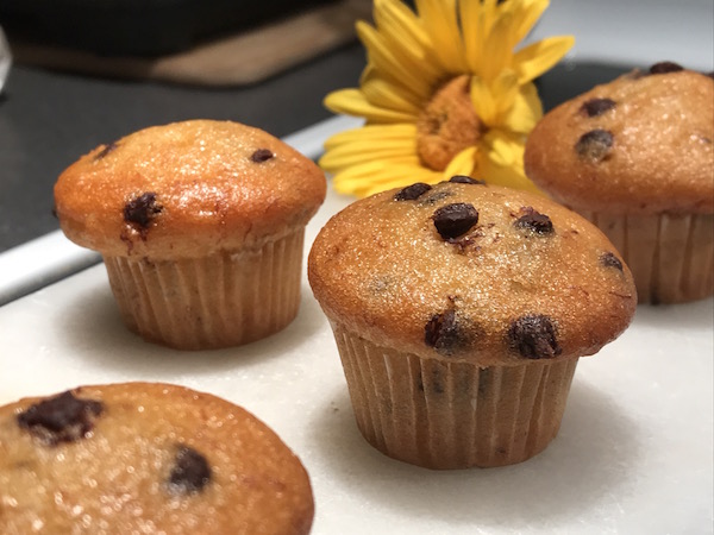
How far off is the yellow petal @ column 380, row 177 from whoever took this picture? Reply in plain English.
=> I'd say 40.7 centimeters.
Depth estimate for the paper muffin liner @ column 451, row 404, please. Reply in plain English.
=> About 30.1 centimeters from the camera.
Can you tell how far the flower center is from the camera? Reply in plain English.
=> It's about 40.7 centimeters away.
